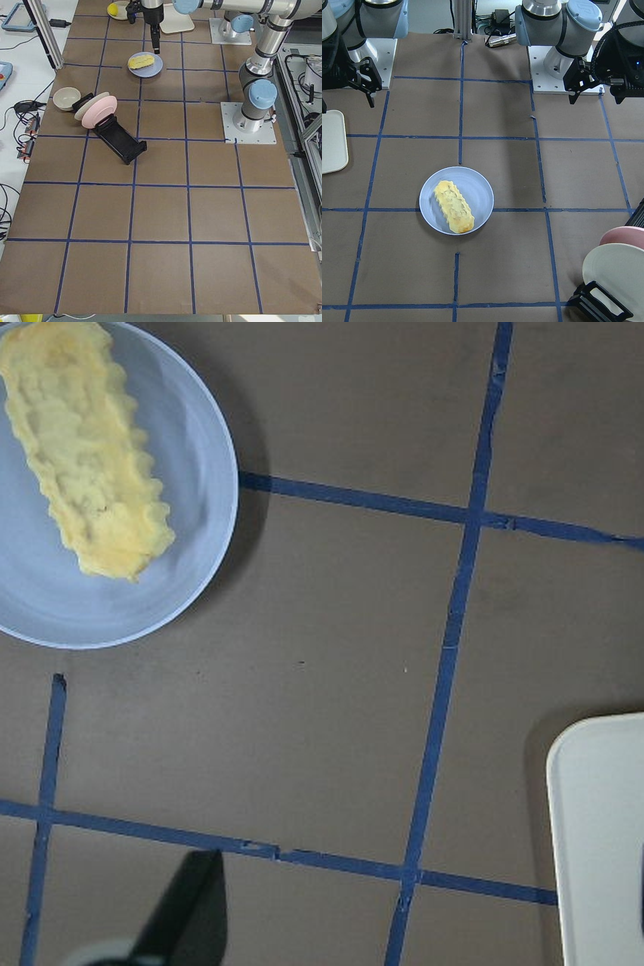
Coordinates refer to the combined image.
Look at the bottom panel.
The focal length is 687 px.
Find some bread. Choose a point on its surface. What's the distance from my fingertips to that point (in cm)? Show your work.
Where the fingertips would meet: at (428, 860), depth ≈ 16.0 cm
Bread: at (81, 442), depth ≈ 38.6 cm
Forward = object depth - fingertip depth = 38.6 - 16.0 = 22.6 cm
Right of the fingertips ≈ -17.8 cm
Down from the fingertips ≈ -15.4 cm
Straight-line distance = sqrt(forward^2 + right^2 + down^2) = sqrt(22.6^2 + (-17.8)^2 + (-15.4)^2) = 32.6 cm
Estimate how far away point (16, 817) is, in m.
0.455
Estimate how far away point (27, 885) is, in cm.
45.9
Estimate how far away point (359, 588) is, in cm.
43.9
